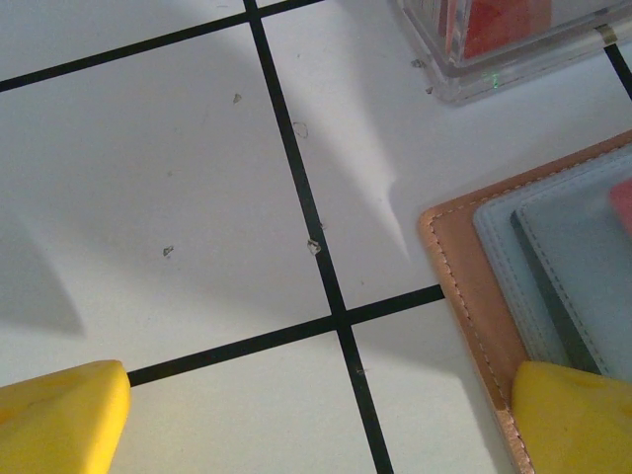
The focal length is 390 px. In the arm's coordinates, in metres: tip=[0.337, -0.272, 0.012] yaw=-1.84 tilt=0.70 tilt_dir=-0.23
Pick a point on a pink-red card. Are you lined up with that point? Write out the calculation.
Pink-red card: pixel (622, 202)
Where the gripper would land if lowered straight down: (320, 378)
Gap right in the image ≈ 0.075 m
Gap up in the image ≈ 0.043 m
Image right, in the arm's axes = (cos(yaw), sin(yaw)) = (cos(-1.84), sin(-1.84)) = (-0.266, -0.964)
Image up, in the arm's axes = (-sin(yaw), cos(yaw)) = (0.964, -0.266)
Move = gap right · image right + gap up · image up = 0.075 · (-0.266, -0.964) + 0.043 · (0.964, -0.266) = (0.022, -0.084) m
New position = tip + move = (0.337, -0.272) + (0.022, -0.084) = (0.359, -0.356) m
Length of the move = √(0.022² + (-0.084)²) = 0.087 m
Lined up (within 0.02 m)? 0.087 ≥ 0.02, so no
